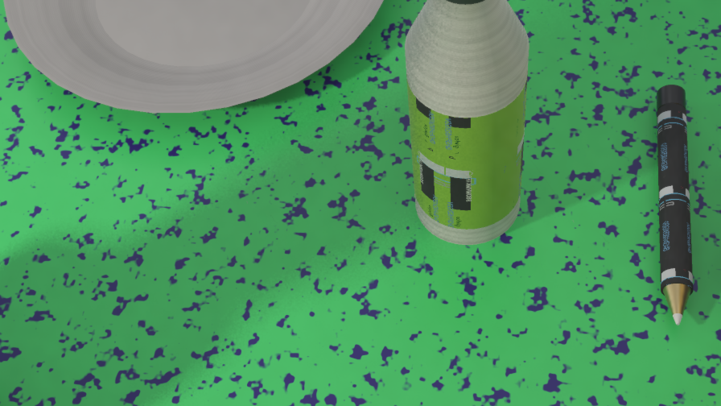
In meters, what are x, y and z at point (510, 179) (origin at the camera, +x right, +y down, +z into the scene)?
(0.075, -0.012, 0.592)

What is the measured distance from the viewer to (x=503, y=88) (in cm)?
52.8

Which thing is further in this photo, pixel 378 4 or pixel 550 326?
pixel 378 4

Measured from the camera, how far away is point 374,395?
57.9cm

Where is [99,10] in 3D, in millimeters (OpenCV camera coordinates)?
(-164, -120, 741)

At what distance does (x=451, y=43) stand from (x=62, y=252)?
0.847 feet

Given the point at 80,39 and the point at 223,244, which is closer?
the point at 223,244

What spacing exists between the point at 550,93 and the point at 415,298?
156 millimetres

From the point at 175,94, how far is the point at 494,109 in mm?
221

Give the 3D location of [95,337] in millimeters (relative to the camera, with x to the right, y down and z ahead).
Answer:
(-137, 69, 610)

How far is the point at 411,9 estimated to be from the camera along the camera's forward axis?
0.727 m

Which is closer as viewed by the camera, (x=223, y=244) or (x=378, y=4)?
(x=223, y=244)

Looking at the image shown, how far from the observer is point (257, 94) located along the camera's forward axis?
26.21 inches

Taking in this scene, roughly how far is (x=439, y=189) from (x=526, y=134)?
0.316ft

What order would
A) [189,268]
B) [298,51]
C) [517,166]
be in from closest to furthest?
[517,166]
[189,268]
[298,51]

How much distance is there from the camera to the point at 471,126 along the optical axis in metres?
0.543

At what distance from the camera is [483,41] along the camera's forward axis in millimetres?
512

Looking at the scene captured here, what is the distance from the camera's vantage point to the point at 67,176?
67.2 cm

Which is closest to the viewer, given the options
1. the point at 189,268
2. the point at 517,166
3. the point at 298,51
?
the point at 517,166

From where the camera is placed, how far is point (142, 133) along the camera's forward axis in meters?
0.687

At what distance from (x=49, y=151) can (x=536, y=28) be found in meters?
0.297

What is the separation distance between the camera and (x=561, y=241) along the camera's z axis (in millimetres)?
622

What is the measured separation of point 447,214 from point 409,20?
0.543 feet
